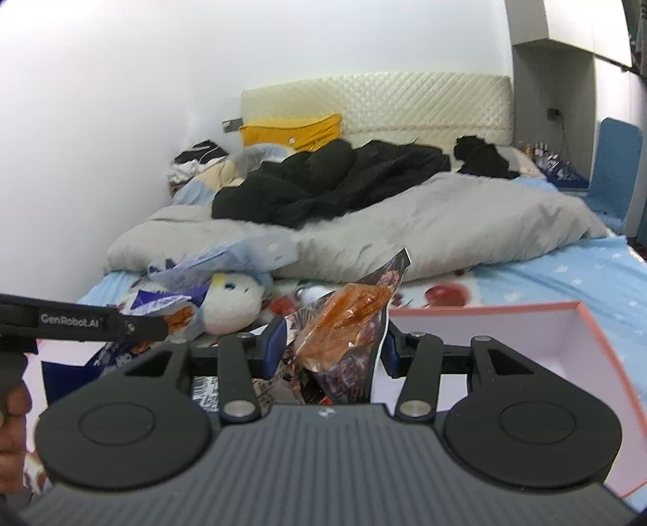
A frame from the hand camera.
Question: please estimate depth for the spot at (x=475, y=270)
A rough figure will do. Answer in a sentence.
Answer: The distance between the lens and the spot at (x=475, y=270) is 63 centimeters.

Question: distance from camera to the spot at (x=466, y=101)? A rough figure will do. Answer in a sentence.
Answer: The z-distance from the camera to the spot at (x=466, y=101) is 160 centimeters.

Question: Nearer to camera: the spot at (x=250, y=106), or the spot at (x=387, y=258)? Answer in a sentence.
Answer: Out of the spot at (x=250, y=106) and the spot at (x=387, y=258), closest to the camera is the spot at (x=387, y=258).

Question: Range to the spot at (x=445, y=136)? A rough figure will do. Answer in a sentence.
Answer: The spot at (x=445, y=136) lies at roughly 172 centimeters from the camera.

Question: At what distance from the camera does the spot at (x=479, y=329) appear? A rough figure will do. Answer in a sentence.
Answer: The camera is separated from the spot at (x=479, y=329) by 39 centimeters.

Question: Distance of the spot at (x=250, y=106) relative to the spot at (x=466, y=101)? A rough figure will do. Answer in a sentence.
Answer: Going straight from the spot at (x=466, y=101) to the spot at (x=250, y=106) covers 145 centimeters.

Question: What is the depth value of the spot at (x=480, y=24)? A rough figure will do. Answer in a sentence.
Answer: In this image, the depth of the spot at (x=480, y=24) is roughly 138 centimeters.

